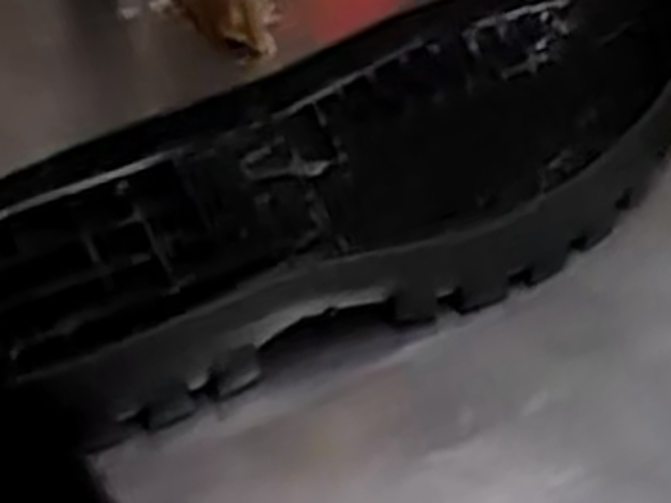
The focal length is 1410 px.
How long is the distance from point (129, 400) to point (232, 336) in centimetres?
3.7

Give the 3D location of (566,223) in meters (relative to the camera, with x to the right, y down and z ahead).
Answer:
(0.079, -0.010, 0.482)

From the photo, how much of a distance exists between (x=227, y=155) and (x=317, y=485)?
12.6cm

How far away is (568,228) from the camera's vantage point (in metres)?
0.483

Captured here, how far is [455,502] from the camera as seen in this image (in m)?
0.432

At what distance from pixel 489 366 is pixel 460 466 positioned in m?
0.041

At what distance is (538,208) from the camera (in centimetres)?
47.1

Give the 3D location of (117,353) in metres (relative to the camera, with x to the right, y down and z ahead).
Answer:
(-0.064, 0.030, 0.437)

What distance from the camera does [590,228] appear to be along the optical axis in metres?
0.490

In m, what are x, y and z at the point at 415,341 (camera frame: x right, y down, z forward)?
(0.027, 0.031, 0.479)

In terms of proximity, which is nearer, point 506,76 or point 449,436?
point 449,436

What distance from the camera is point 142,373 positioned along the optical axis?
17.39 inches

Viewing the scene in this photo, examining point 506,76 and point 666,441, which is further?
point 506,76

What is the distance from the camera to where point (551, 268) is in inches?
19.13

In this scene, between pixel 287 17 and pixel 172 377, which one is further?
pixel 287 17

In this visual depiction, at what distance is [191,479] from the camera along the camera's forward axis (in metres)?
0.479

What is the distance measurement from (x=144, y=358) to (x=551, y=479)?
13.0 centimetres

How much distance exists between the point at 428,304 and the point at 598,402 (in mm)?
66

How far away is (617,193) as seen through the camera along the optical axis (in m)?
0.490

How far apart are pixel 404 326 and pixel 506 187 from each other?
6.5cm

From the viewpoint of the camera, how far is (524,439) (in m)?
0.446
